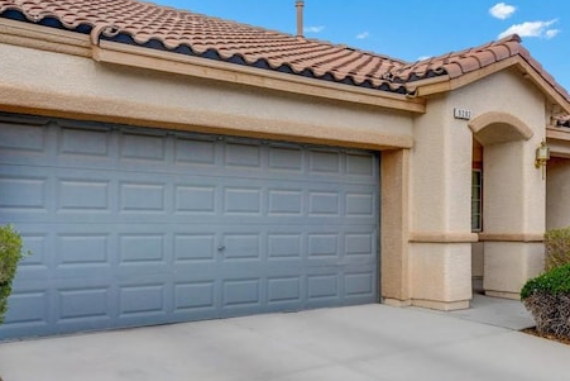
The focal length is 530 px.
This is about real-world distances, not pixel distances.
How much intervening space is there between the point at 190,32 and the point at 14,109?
336cm

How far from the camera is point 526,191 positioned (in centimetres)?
1012

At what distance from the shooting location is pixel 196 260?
7.98 metres

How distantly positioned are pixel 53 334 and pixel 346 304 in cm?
462

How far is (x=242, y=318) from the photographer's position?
26.8ft

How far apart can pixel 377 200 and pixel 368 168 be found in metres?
0.61

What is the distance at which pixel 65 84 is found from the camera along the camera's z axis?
683 centimetres

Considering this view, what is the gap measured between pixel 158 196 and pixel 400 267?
14.2ft

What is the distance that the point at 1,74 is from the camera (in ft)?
21.3

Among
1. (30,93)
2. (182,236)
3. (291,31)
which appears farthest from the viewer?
(291,31)

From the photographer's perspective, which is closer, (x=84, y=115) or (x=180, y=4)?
(x=84, y=115)

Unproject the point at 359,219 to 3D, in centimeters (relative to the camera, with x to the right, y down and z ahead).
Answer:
(134, 52, 948)

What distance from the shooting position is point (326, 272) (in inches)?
358

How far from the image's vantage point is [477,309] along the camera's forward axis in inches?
360

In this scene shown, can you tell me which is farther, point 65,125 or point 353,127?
point 353,127

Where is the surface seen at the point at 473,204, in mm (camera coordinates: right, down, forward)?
(4306, 318, 11892)

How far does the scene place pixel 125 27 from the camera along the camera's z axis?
7.50 metres

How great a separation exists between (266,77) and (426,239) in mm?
3846

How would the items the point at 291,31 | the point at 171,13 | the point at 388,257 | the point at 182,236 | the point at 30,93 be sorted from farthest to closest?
the point at 291,31 > the point at 171,13 > the point at 388,257 > the point at 182,236 > the point at 30,93

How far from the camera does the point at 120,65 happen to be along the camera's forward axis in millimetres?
7008

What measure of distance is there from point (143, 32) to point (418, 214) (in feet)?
17.3

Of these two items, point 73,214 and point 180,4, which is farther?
point 180,4

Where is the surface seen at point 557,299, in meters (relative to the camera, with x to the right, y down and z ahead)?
(3.75, 1.49, 7.02)
